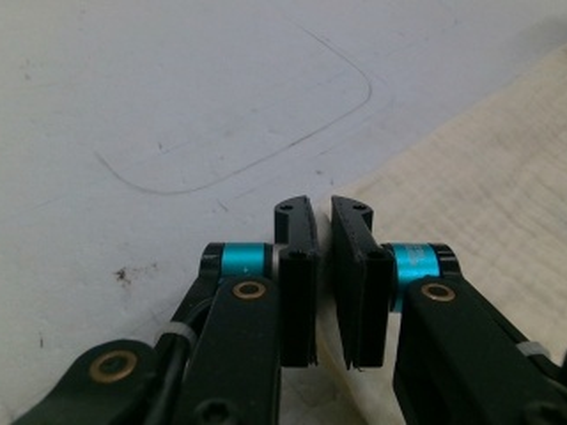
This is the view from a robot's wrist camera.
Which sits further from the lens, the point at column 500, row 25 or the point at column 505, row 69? the point at column 500, row 25
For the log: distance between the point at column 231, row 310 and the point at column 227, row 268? 19 millimeters
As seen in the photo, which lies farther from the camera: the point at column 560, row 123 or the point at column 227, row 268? the point at column 560, row 123
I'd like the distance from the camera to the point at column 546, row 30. 299 millimeters
